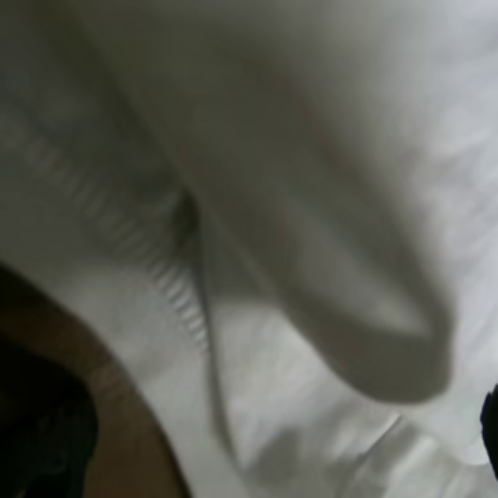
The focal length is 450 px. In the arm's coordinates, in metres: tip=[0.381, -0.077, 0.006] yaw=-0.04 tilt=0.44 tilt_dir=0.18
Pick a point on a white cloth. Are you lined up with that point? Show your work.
White cloth: at (447, 157)
Spot straight below the gripper: (255, 364)
Error right in the image ≈ 0.052 m
Error up in the image ≈ 0.047 m
Image right, in the arm's axes = (cos(yaw), sin(yaw)) = (cos(-0.04), sin(-0.04)) = (0.999, -0.040)
Image up, in the arm's axes = (-sin(yaw), cos(yaw)) = (0.040, 0.999)
Move = error right × image right + error up × image up = 0.052 × (0.999, -0.040) + 0.047 × (0.040, 0.999) = (0.054, 0.045) m
Goal = tip + move = (0.381, -0.077) + (0.054, 0.045) = (0.435, -0.032) m
Distance to move = √(0.054² + 0.045²) = 0.070 m
Lined up (within 0.02 m)? 0.070 ≥ 0.02, so no
